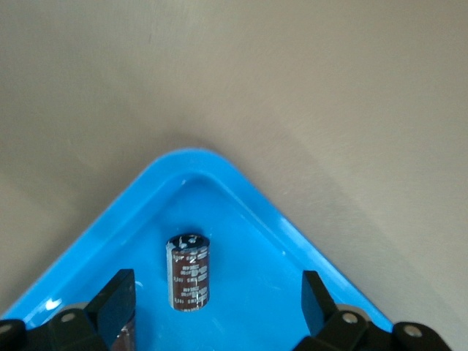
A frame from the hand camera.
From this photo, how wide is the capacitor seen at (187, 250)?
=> ~2.7 centimeters
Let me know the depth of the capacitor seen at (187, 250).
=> ~17.8 centimeters
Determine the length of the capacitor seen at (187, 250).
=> ~4.9 centimeters
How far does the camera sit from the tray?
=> ~19.8 centimeters
